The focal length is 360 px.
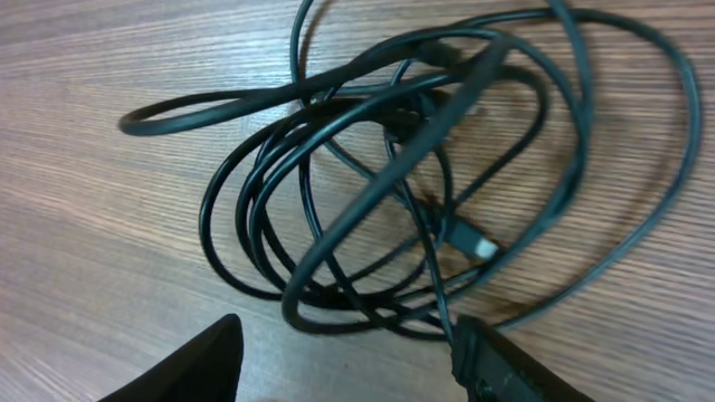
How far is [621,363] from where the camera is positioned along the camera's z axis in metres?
0.133

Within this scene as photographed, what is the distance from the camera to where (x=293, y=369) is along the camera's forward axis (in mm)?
191

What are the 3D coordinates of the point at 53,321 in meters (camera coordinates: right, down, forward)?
(-0.233, 0.094, 0.278)

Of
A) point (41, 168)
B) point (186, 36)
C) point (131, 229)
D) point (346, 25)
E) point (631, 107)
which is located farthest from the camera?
point (41, 168)

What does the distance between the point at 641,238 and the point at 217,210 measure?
198 millimetres

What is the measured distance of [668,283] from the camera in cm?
12.6

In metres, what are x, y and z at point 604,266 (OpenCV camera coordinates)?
(0.093, 0.024, 0.133)

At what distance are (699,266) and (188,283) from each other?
0.240 meters

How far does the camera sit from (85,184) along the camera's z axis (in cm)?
25.5

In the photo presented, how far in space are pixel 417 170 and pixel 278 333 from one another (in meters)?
0.114

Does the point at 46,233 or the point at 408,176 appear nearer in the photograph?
the point at 408,176

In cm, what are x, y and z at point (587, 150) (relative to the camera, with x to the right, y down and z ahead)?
(8.5, -1.8, 13.2)

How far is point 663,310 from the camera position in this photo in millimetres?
127

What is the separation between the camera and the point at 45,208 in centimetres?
27.6

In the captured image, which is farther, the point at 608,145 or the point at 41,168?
the point at 41,168

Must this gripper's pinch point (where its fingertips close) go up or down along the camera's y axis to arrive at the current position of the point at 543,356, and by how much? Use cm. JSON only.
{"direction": "down", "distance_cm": 2.7}

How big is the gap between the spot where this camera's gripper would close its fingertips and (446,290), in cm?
7.3

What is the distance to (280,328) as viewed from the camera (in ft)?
0.632

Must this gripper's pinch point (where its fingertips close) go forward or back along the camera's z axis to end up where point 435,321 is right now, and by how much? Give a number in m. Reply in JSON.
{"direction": "forward", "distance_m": 0.060}

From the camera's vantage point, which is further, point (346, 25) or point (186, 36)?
point (186, 36)

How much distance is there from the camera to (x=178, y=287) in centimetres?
22.2

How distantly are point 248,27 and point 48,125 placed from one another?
19.2 centimetres

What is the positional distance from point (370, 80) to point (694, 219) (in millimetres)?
133

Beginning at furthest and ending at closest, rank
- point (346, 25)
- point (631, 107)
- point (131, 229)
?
point (131, 229)
point (346, 25)
point (631, 107)

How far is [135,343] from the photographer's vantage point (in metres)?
0.240

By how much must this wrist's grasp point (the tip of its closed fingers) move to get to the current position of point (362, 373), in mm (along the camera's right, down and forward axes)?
(4, 49, 80)

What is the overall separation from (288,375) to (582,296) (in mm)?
145
